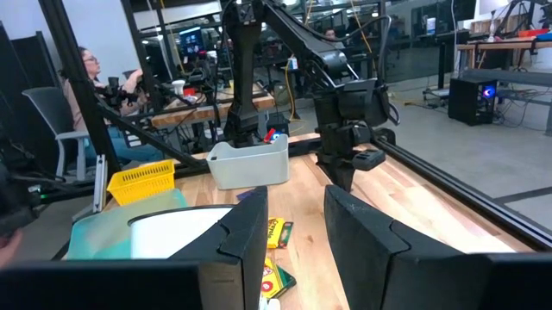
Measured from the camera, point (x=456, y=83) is 3.19 meters away.
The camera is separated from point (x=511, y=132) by 2.74 meters.
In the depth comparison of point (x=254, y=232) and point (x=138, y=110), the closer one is point (x=254, y=232).
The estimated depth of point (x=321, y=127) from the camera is 0.52 meters.
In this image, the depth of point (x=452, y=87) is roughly 3.25 meters.
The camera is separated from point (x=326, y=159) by 0.55 meters.
